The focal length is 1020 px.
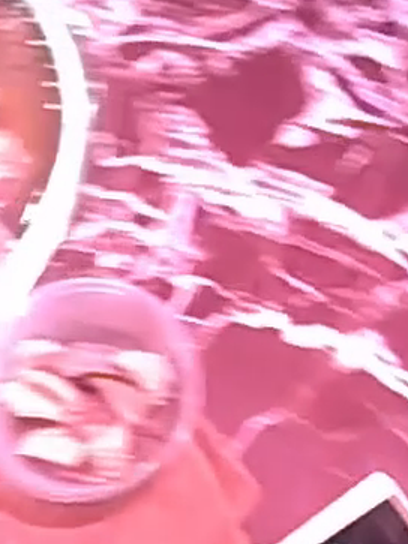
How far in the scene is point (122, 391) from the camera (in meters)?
0.646

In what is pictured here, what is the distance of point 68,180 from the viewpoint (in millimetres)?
753

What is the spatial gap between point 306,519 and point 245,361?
113mm

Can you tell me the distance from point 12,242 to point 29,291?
41mm

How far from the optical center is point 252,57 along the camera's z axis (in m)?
0.785

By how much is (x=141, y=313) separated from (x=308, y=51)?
0.258 m

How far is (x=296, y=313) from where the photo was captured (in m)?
0.692

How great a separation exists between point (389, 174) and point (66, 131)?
24.0 cm

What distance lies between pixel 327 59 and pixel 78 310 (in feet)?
0.918

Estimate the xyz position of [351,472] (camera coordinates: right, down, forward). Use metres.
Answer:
(0.094, 0.128, 0.641)

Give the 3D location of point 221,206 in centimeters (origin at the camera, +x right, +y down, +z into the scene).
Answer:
(1.3, -4.7, 73.1)

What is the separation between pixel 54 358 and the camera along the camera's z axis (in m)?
0.657

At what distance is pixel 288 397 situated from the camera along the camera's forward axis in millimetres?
668

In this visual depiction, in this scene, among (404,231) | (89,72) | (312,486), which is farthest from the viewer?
(89,72)

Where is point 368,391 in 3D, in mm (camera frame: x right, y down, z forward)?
(107, 78, 660)

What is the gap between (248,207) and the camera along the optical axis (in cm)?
72.9

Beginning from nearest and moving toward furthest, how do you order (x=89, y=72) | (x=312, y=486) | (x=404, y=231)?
(x=312, y=486) → (x=404, y=231) → (x=89, y=72)

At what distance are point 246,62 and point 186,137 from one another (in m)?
0.080

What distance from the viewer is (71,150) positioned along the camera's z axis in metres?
0.762

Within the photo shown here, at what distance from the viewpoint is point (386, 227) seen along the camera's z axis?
28.08 inches

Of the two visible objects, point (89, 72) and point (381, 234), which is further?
point (89, 72)

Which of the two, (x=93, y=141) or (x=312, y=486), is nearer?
(x=312, y=486)

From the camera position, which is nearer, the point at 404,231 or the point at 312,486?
the point at 312,486
